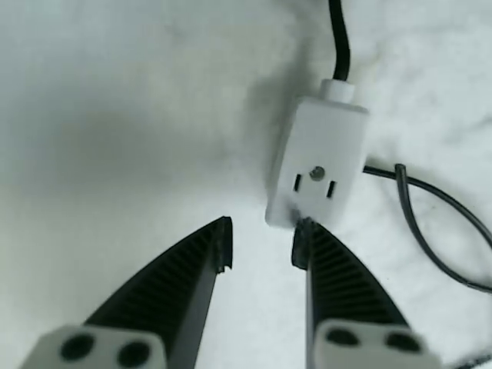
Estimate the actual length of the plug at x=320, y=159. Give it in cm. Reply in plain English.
It's 5.0 cm long.

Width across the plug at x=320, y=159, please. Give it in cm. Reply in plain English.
Best guess: 3.0 cm.

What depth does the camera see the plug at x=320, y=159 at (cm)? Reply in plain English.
It's roughly 12.2 cm from the lens.

